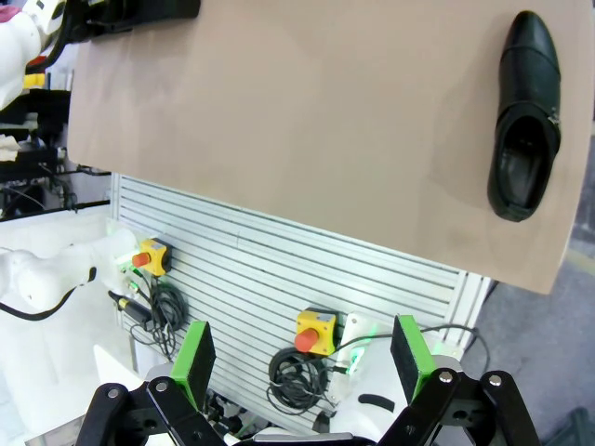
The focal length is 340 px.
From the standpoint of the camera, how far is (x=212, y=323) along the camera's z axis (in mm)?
862

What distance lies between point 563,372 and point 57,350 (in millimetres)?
2135

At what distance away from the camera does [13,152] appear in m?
1.335

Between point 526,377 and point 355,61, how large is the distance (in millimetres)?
1463

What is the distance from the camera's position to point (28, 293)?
0.599m

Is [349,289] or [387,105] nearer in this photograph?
[387,105]

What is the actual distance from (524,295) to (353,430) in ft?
3.570

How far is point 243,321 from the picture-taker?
2.651 feet

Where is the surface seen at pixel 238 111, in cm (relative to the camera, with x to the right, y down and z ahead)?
(-9.8, -20.0, 54.2)

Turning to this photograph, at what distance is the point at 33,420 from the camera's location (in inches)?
36.47

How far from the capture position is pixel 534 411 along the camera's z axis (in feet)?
3.706

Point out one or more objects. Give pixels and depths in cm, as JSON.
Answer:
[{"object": "lone shoe", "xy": [525, 111], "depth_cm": 27.2}]

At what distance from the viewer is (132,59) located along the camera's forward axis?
0.645 m

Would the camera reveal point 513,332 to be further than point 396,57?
Yes

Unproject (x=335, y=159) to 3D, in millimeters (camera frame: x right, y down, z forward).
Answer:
(56, -102, 483)

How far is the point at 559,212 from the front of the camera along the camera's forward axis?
0.350 metres

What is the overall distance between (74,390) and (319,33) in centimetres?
156.8

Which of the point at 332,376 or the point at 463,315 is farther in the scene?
the point at 332,376
